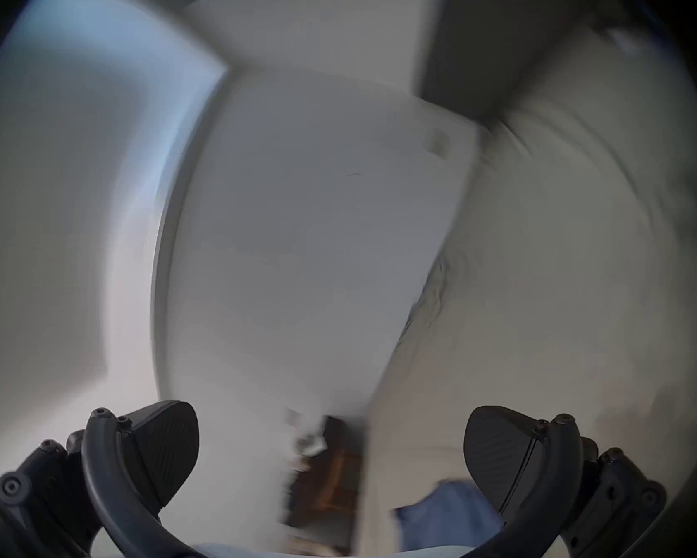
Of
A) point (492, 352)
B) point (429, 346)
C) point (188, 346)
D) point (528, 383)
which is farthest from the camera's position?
point (188, 346)

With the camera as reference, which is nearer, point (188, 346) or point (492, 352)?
point (492, 352)

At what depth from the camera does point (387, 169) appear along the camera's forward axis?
1263 millimetres

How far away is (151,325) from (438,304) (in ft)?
7.22

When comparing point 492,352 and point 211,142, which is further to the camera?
point 211,142

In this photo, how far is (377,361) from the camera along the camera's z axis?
4.889 feet

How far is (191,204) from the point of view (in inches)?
57.89

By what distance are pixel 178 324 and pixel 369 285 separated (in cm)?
168.4

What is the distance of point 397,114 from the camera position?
46.33 inches

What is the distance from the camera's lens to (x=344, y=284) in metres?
1.43

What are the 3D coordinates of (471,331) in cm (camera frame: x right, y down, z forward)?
(38.5, 16.0, 65.7)

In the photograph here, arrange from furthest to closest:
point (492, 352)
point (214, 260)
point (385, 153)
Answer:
point (214, 260) > point (385, 153) > point (492, 352)

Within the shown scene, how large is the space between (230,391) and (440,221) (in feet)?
6.88

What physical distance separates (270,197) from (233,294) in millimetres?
730

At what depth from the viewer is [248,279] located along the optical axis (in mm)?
1507

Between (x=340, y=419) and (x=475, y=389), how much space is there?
143.6 cm

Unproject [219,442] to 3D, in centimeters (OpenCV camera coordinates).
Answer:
(-129.3, 166.4, 175.8)

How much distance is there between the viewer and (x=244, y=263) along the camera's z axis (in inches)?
58.74

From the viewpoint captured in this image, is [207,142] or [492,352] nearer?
[492,352]

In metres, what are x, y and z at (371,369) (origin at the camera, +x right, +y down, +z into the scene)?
(0.160, 0.606, 1.507)

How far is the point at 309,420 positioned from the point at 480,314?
164.2 cm

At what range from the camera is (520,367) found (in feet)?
1.25

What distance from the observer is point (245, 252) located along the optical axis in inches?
58.10
